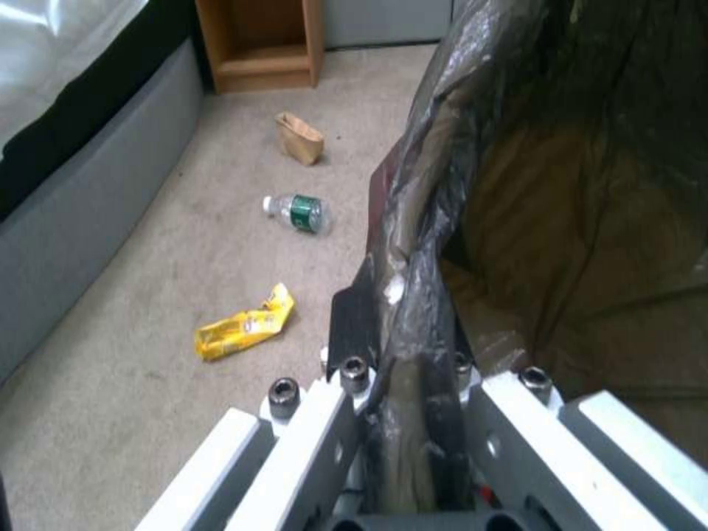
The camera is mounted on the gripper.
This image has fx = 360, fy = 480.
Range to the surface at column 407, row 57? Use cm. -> 142.9 cm, roughly.
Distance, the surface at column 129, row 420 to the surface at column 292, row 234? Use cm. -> Estimated: 43.1 cm.
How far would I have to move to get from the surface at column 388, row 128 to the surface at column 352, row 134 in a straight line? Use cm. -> That's roughly 10.9 cm.
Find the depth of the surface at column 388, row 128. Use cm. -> The depth is 111.2 cm.
